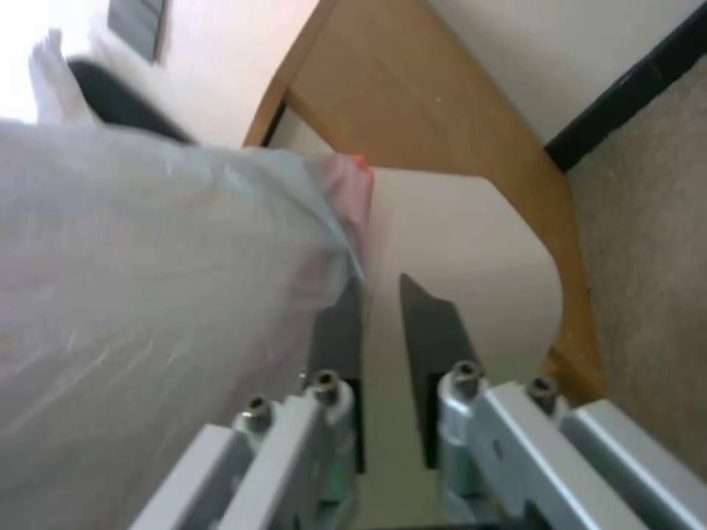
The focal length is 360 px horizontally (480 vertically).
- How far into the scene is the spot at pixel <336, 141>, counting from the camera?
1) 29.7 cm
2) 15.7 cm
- 1)
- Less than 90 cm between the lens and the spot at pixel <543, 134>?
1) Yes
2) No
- 1)
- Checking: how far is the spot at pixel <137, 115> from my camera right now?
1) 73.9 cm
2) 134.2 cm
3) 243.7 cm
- 1)
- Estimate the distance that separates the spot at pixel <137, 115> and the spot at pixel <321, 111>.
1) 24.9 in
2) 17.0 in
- 1)
